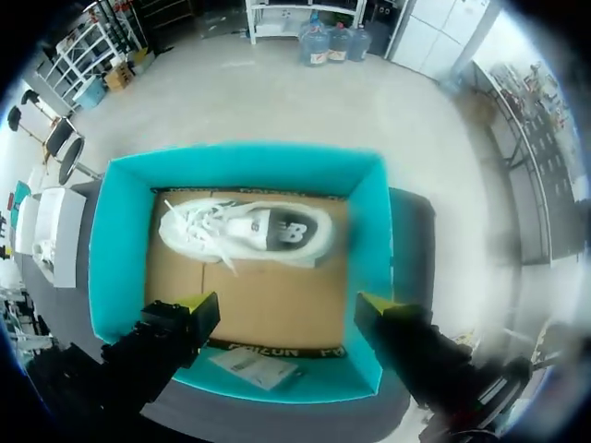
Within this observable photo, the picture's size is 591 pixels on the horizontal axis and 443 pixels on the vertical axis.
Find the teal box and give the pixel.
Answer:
(102, 250)

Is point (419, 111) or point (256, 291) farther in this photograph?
point (419, 111)

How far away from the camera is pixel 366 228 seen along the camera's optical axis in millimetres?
245

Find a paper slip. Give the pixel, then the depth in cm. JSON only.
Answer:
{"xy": [254, 367], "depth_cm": 21.1}

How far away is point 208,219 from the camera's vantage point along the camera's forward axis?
9.39 inches

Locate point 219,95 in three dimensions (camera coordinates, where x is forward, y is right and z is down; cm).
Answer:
(137.2, -61.9, -112.0)

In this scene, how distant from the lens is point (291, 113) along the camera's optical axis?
1.31 metres

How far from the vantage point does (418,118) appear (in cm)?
133.9

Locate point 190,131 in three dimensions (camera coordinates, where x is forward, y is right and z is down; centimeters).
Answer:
(128.4, -78.6, -72.4)

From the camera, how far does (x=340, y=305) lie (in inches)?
11.94

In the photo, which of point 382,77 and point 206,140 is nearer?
point 206,140

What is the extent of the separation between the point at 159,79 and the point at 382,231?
109.48 inches

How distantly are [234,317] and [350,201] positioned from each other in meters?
0.28

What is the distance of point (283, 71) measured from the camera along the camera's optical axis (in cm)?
143.9

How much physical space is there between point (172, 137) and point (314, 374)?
5.623 ft

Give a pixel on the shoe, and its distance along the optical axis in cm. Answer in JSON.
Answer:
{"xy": [245, 232], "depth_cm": 23.8}

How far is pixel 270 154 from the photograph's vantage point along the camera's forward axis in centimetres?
22.0

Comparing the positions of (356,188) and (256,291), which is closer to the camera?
(356,188)

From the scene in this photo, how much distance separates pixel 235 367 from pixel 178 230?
0.711 ft

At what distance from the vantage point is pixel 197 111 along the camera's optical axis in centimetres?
133.3
